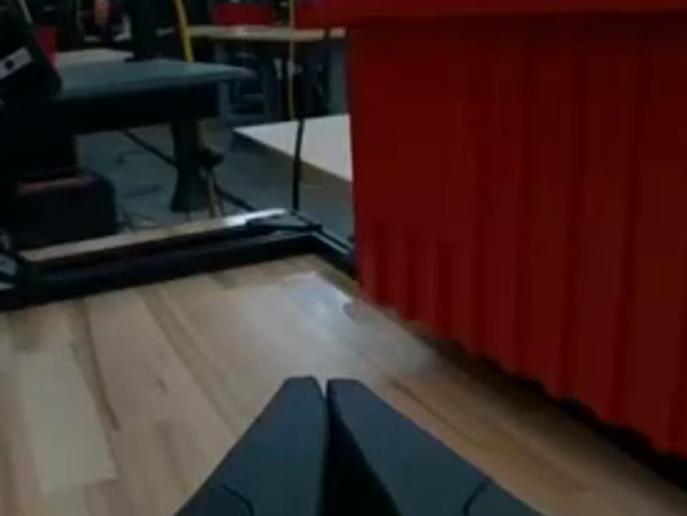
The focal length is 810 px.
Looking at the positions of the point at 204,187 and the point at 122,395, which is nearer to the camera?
the point at 122,395

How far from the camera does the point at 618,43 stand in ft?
1.101

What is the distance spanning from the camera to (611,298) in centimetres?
37.2

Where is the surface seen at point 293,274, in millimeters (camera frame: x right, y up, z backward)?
(-47, -15, -722)

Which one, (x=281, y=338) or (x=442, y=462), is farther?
(x=281, y=338)

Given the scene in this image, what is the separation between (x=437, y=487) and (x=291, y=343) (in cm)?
50.6

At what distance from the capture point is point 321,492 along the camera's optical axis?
7.4cm

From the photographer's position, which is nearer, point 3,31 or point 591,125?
point 591,125

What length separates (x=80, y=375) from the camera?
21.10 inches

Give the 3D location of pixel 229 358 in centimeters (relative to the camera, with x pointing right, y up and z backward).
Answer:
(-8.1, -7.0, -55.7)

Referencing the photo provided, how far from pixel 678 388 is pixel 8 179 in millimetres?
873

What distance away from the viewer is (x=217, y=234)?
2.563ft

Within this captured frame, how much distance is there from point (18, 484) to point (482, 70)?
1.058 ft

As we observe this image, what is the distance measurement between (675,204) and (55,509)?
0.319 m

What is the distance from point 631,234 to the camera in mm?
355

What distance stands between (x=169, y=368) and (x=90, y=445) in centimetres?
10.3

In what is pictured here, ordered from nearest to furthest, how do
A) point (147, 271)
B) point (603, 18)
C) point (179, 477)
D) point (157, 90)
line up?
point (603, 18), point (179, 477), point (147, 271), point (157, 90)

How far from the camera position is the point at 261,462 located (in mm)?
78

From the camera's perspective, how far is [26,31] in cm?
50.0

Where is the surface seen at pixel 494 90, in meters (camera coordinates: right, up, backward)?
(0.071, 0.080, -0.400)

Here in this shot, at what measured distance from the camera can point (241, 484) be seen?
2.85 inches

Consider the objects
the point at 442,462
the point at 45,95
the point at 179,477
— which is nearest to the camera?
the point at 442,462

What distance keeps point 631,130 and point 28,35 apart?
1.211 feet
